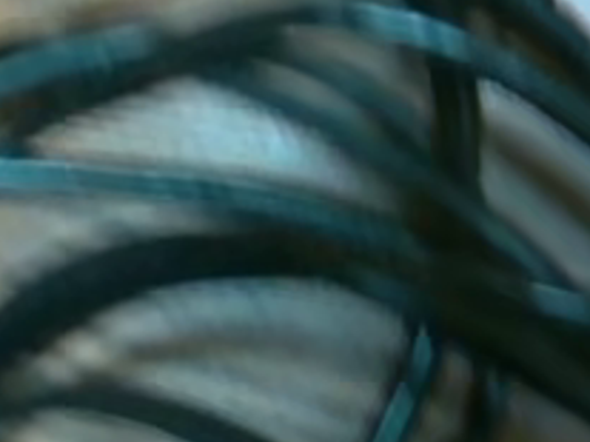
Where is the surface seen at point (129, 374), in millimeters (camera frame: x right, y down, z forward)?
(-24, 22, 133)

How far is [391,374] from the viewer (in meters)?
0.129

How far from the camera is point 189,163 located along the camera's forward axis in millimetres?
132

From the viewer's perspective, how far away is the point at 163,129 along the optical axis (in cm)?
13.2

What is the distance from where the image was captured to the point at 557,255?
0.419 feet

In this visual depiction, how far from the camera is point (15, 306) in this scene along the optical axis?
13.4cm

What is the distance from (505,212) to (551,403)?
0.081 feet

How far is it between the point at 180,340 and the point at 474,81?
0.052m

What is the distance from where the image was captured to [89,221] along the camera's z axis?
133mm

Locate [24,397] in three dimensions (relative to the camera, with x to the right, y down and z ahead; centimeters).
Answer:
(-4.0, 2.7, 13.4)

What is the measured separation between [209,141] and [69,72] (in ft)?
0.075

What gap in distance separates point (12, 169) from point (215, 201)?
30mm

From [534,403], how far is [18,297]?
0.235 feet

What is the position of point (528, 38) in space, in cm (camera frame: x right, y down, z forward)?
(2.8, -2.2, 12.6)

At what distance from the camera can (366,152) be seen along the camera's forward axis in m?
0.128

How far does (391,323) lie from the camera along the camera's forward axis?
0.425 feet

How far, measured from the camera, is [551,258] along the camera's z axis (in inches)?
5.03
